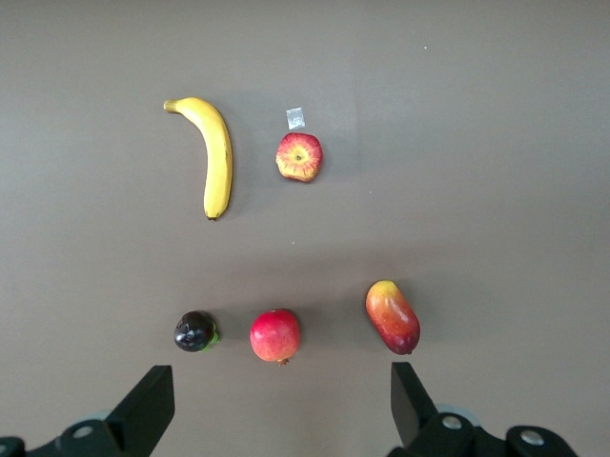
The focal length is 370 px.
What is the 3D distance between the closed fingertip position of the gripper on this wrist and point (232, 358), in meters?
0.501

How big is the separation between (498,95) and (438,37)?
0.122 meters

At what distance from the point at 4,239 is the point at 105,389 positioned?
308 mm

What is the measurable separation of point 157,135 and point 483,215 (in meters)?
0.521

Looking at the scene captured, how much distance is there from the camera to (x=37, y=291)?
62.5 cm

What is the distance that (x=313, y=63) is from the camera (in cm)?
54.6

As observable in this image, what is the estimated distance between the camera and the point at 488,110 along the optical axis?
0.544 meters

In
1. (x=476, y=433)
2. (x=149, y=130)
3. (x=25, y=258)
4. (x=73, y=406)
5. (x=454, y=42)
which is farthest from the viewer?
(x=73, y=406)

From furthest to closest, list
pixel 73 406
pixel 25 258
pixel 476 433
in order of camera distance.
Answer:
pixel 73 406 > pixel 25 258 > pixel 476 433

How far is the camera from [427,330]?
0.603 meters

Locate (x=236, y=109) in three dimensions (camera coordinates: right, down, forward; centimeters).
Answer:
(-10.8, -18.7, 56.2)

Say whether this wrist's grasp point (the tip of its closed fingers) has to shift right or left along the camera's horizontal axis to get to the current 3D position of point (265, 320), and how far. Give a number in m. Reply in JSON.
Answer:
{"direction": "left", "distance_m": 0.053}

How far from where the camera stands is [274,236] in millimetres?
590

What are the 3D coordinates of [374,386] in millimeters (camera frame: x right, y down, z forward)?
(112, 260, 623)

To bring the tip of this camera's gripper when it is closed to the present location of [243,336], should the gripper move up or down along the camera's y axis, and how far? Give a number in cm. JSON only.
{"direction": "down", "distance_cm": 11.2}

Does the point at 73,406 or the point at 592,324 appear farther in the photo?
the point at 73,406

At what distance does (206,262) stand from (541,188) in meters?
0.536

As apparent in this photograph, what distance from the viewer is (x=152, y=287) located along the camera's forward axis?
0.614 metres

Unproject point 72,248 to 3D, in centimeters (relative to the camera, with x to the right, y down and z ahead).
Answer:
(-39.1, 2.7, 61.0)

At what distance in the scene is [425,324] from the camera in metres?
0.601

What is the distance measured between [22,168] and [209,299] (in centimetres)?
36.7

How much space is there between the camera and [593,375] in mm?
603

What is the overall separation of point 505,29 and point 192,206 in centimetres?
53.5

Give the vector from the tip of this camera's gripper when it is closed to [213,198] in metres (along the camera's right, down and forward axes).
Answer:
(-0.133, -0.114, 0.394)

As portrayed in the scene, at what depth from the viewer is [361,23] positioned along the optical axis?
0.533 meters

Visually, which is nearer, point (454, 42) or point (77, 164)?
point (454, 42)

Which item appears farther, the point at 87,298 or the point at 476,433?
the point at 87,298
